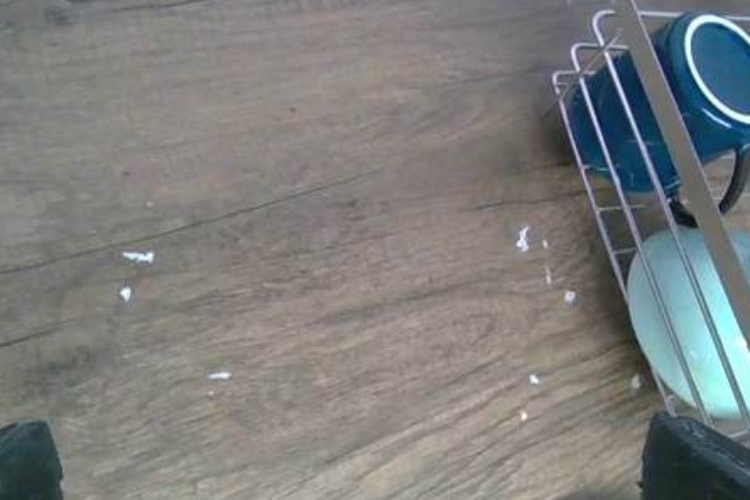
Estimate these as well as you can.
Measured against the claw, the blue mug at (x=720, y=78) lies right.
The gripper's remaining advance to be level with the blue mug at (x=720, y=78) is 299 millimetres.
